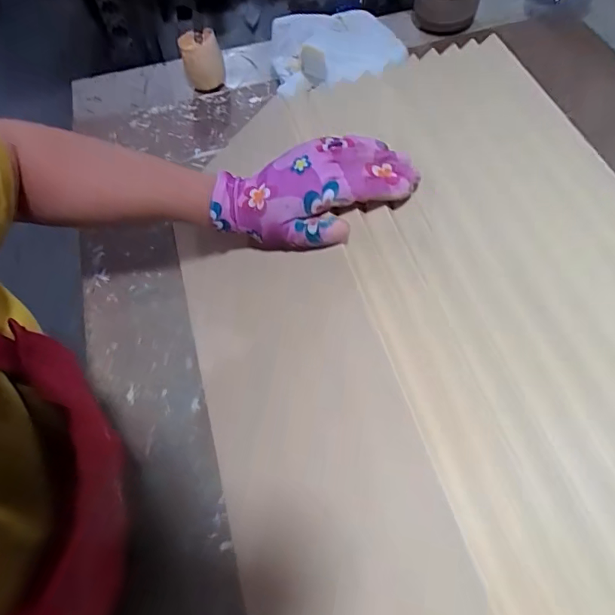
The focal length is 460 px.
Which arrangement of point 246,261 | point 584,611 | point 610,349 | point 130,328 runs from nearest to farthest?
point 584,611
point 610,349
point 246,261
point 130,328

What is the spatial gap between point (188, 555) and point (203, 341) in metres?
0.206

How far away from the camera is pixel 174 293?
1.770 feet

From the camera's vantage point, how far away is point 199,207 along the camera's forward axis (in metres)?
0.422

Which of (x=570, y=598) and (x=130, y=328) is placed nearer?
(x=570, y=598)

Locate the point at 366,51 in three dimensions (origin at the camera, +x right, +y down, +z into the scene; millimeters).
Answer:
(101, -436, 789)

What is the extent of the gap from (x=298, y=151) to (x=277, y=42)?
0.483m

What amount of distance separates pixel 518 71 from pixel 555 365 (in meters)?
0.327

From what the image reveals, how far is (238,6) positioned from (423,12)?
3.928 ft

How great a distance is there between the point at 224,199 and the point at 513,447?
0.318 metres

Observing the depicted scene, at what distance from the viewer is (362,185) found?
0.401 m

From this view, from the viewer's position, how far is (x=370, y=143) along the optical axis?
436 mm

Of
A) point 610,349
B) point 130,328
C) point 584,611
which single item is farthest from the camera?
point 130,328

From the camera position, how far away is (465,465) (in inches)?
12.39

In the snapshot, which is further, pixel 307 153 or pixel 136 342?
pixel 136 342

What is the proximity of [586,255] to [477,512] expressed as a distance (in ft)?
0.752

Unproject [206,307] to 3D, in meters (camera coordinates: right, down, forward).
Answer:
(-0.112, 0.000, 0.509)

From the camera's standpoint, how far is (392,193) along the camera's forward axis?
15.83 inches

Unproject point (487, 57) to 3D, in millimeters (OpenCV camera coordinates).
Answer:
(202, -280, 519)

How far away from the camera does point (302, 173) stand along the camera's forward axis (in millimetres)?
411

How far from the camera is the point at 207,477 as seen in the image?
1.422 ft

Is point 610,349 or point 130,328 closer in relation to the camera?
point 610,349

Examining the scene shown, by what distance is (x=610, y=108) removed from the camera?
2.104ft
